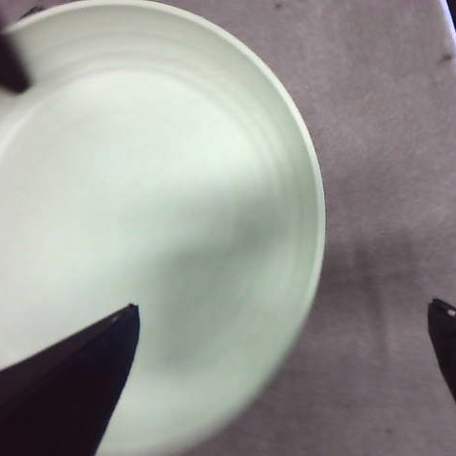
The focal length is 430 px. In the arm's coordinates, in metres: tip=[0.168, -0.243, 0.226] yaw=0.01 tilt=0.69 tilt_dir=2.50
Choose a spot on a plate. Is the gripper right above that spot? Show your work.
Plate: at (149, 180)
Going straight down, the gripper lands at: (284, 315)
Offset right in the picture ≈ -0.103 m
Offset up in the picture ≈ 0.056 m
Picture right, in the arm's axes = (cos(yaw), sin(yaw)) = (cos(0.01), sin(0.01)) = (1.000, 0.010)
Picture up, in the arm's axes = (-sin(yaw), cos(yaw)) = (-0.010, 1.000)
Move = offset right * picture right + offset up * picture up = -0.103 * (1.000, 0.010) + 0.056 * (-0.010, 1.000) = (-0.104, 0.055) m
Goal = tip + move = (0.168, -0.243) + (-0.104, 0.055) = (0.064, -0.188) m
Distance to move = sqrt((-0.104)^2 + 0.055^2) = 0.118 m
Lined up (within 0.02 m)? 0.118 >= 0.02, so no
